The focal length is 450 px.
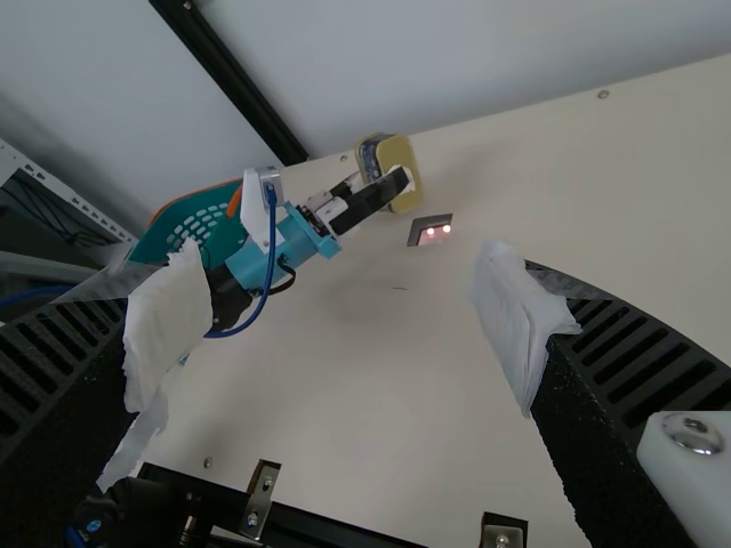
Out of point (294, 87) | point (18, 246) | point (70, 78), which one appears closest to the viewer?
point (294, 87)

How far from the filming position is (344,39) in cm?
70.2

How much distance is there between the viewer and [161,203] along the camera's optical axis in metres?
1.281

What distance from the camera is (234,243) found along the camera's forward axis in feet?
2.762

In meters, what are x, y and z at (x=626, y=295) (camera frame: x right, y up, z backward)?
(0.263, -0.022, -0.450)

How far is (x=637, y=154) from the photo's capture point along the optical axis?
53.4cm

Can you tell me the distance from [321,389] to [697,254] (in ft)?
1.437

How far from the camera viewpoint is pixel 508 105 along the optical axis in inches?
28.33

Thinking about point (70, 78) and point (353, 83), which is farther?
point (70, 78)

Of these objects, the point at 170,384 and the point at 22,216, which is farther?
the point at 22,216

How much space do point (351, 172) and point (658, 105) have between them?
468mm

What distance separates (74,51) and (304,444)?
0.885 m

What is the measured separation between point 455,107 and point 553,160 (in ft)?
0.744

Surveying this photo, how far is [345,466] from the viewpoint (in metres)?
0.492

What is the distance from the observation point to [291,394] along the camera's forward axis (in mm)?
587

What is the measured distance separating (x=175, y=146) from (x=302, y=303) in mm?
610

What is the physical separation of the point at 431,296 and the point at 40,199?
3.906 ft

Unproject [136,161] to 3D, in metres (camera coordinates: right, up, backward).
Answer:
(-0.589, 0.287, -1.140)

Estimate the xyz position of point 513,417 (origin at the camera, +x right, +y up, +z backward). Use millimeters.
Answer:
(143, -140, -435)

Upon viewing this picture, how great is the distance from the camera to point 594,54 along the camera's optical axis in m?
0.623

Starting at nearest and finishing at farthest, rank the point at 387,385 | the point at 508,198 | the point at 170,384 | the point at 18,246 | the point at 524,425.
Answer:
the point at 524,425
the point at 387,385
the point at 508,198
the point at 170,384
the point at 18,246

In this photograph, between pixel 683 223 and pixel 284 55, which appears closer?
pixel 683 223

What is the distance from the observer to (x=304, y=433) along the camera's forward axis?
54.3 cm
